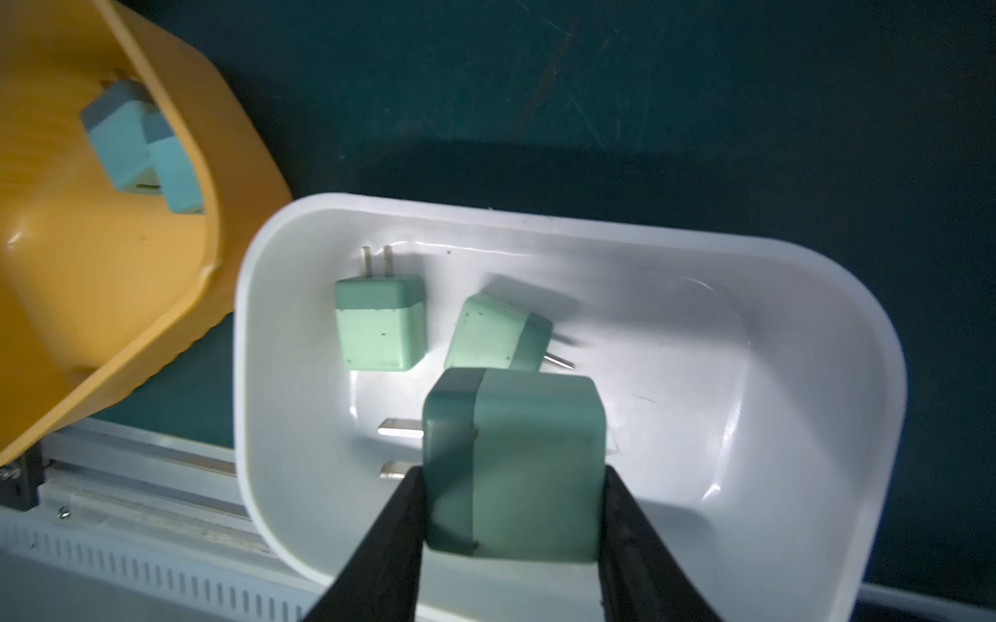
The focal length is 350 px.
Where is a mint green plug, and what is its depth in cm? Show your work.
Position in the image: (503, 335)
Endpoints: (456, 327), (545, 355)
Apparent size = sqrt((545 - 456)^2 + (355 - 327)^2) = 93 px
Actual size: about 4.7 cm
Depth = focal length * actual size / apparent size = 350 * 4.7 / 93 = 17.7 cm
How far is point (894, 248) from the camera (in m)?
0.163
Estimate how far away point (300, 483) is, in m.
0.173
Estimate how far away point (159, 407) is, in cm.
24.6
